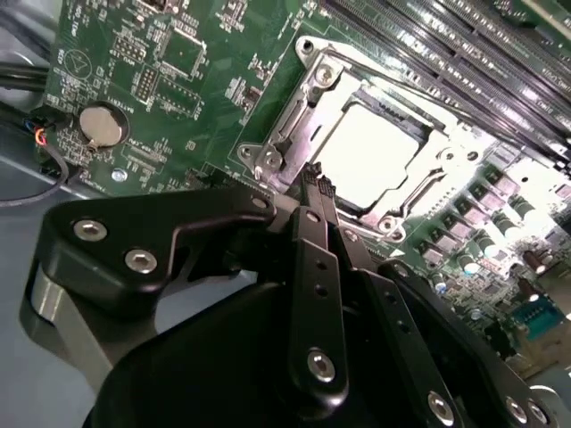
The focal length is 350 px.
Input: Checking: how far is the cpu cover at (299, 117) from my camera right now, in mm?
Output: around 159mm
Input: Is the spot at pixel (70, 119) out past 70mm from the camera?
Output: yes
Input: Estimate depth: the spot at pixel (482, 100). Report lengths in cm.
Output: around 15.3cm
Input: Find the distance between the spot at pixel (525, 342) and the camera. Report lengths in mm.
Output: around 220mm
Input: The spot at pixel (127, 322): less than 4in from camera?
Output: yes
